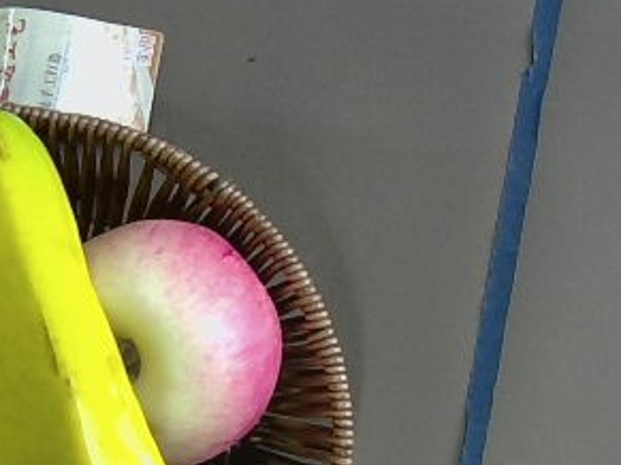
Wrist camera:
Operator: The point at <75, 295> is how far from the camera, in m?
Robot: It's roughly 0.277 meters from the lens.
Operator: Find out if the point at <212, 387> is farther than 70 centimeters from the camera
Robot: no
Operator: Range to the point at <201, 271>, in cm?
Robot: Its depth is about 30.9 centimeters.
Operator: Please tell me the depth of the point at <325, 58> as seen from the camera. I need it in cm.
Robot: About 38.5 centimeters.
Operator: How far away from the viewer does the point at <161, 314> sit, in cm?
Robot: It's about 29.7 centimeters away.
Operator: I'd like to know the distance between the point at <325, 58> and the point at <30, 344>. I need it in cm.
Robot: I'd say 17.2 centimeters.
